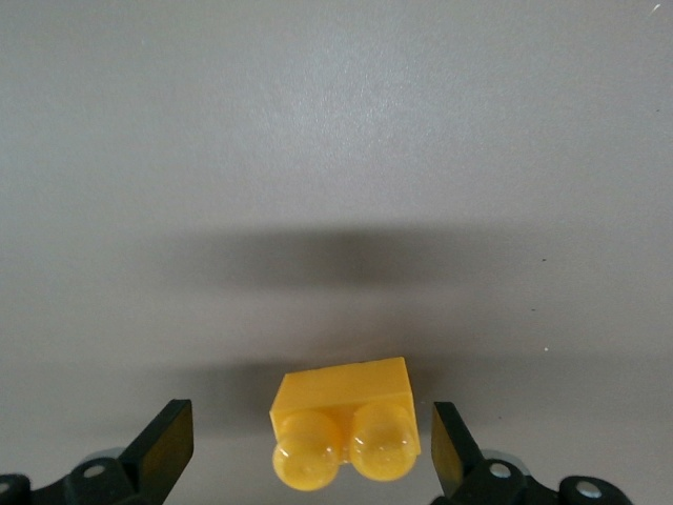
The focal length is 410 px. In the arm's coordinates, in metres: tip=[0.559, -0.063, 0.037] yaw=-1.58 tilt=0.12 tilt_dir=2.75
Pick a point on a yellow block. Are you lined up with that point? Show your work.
Yellow block: pixel (340, 415)
Going straight down, the gripper lands at: (320, 379)
Gap right in the picture ≈ 0.010 m
Gap up in the picture ≈ -0.009 m
Picture right, in the arm's axes = (cos(yaw), sin(yaw)) = (cos(-1.58), sin(-1.58)) = (-0.009, -1.000)
Picture up, in the arm's axes = (-sin(yaw), cos(yaw)) = (1.000, -0.009)
Move = gap right × picture right + gap up × picture up = 0.010 × (-0.009, -1.000) + (-0.009) × (1.000, -0.009) = (-0.009, -0.010) m
Goal = tip + move = (0.559, -0.063) + (-0.009, -0.010) = (0.550, -0.073) m
Distance to move = √((-0.009)² + (-0.010)²) = 0.013 m
Lined up (within 0.02 m)? 0.013 < 0.02, so yes
